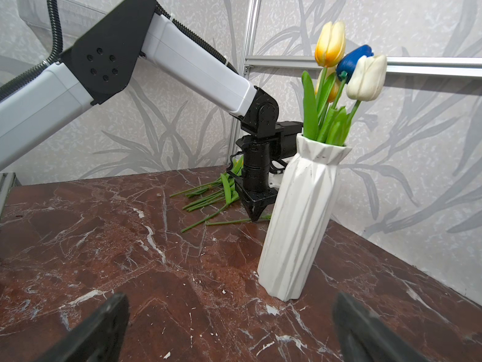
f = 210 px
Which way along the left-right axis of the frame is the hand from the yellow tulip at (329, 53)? left
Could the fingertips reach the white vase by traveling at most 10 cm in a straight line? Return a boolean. False
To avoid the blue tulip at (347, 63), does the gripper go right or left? left
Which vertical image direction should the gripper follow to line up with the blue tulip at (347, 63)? up
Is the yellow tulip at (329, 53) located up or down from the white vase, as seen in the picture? up
